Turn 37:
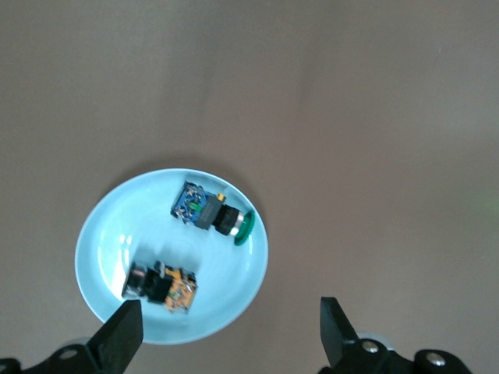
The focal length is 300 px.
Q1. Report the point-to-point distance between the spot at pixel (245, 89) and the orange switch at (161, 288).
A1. 21.2 centimeters

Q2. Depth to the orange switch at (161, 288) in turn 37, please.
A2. 29.0 centimeters

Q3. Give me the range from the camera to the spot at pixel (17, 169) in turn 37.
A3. 26.3 centimeters

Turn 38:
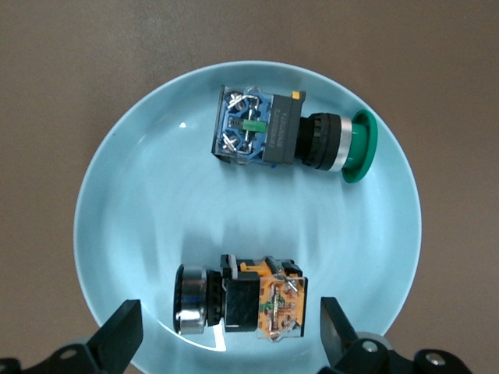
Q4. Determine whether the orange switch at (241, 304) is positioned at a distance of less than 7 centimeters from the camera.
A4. No

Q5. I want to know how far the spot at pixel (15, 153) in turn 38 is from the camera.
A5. 16.1 centimeters

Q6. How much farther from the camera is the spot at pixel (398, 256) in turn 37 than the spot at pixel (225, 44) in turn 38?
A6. 22.9 centimeters

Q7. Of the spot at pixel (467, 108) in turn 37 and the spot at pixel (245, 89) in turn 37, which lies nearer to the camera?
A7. The spot at pixel (245, 89) in turn 37

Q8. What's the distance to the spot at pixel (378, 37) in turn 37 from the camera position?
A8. 32.9 centimeters

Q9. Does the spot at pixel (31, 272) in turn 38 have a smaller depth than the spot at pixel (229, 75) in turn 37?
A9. Yes

